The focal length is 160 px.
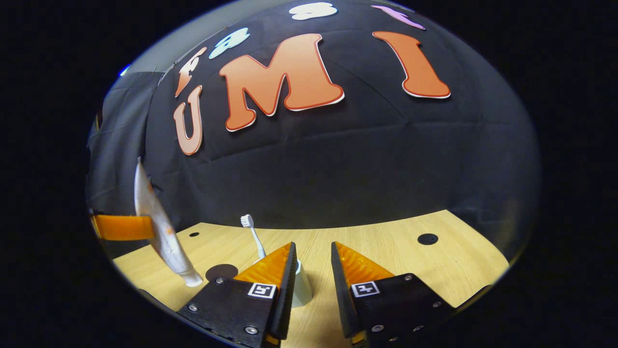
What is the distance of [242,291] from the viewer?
6.3cm

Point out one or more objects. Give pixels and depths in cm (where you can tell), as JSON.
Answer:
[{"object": "toothbrush", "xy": [253, 234]}, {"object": "cup", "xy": [302, 287], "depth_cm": 17.6}]

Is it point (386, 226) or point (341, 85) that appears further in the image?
point (386, 226)

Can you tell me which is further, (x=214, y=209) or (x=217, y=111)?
(x=214, y=209)

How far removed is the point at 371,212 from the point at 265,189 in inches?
12.58

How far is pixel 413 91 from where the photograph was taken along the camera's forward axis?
25.3 cm

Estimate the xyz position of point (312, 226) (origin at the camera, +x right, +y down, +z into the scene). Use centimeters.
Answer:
(1.6, 12.9, 47.8)

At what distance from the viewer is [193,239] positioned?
496 millimetres

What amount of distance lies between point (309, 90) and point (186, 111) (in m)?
0.562

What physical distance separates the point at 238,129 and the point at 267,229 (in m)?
0.384

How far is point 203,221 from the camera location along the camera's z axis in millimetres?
655

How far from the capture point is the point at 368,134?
0.340 metres

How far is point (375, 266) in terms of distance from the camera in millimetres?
93

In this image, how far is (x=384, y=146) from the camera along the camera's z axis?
34.0cm

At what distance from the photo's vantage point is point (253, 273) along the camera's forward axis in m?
0.092

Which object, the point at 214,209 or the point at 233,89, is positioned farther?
the point at 214,209

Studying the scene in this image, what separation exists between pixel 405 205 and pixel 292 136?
0.373m

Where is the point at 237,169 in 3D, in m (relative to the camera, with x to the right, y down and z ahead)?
(-0.225, -0.071, 0.477)
